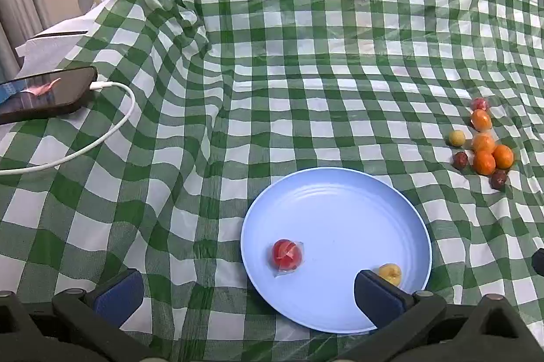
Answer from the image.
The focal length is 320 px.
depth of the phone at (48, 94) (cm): 26.6
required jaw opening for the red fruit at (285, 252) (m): 0.029
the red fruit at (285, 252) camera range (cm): 30.6
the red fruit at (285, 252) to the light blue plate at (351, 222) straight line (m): 0.093
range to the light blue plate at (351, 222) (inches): 13.8
